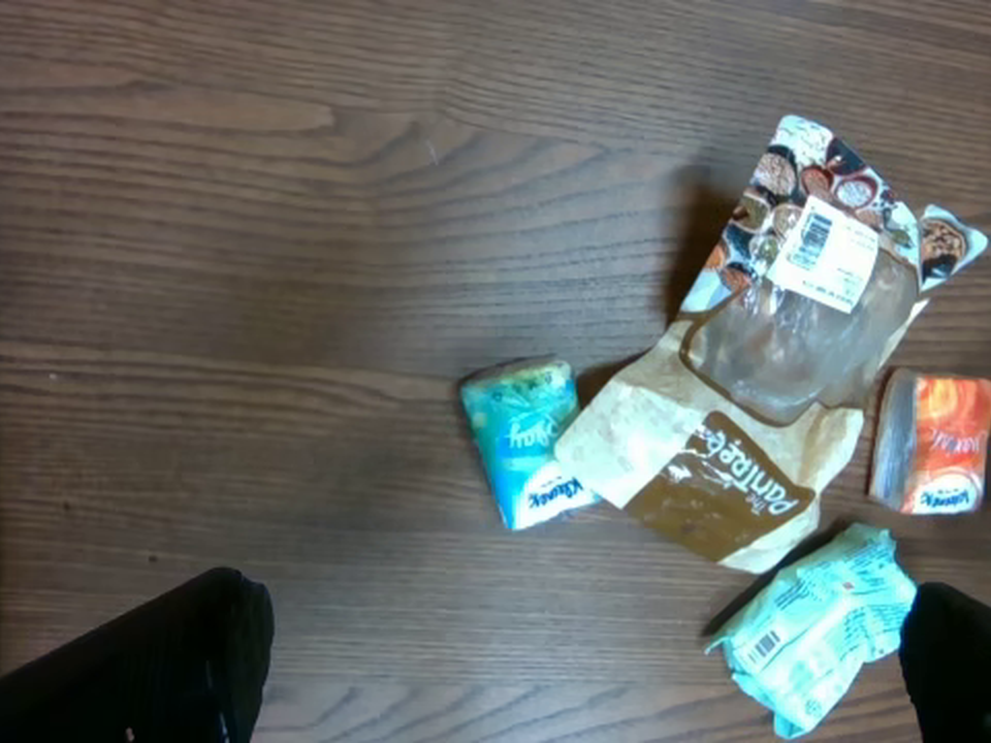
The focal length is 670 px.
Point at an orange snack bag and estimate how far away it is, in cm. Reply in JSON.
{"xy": [938, 409], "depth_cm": 35.1}
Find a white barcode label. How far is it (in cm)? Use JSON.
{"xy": [822, 265], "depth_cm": 29.6}
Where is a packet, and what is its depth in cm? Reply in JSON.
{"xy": [709, 442], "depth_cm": 30.7}
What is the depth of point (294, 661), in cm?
33.5
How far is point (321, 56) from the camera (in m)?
0.310
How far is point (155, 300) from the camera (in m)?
0.307
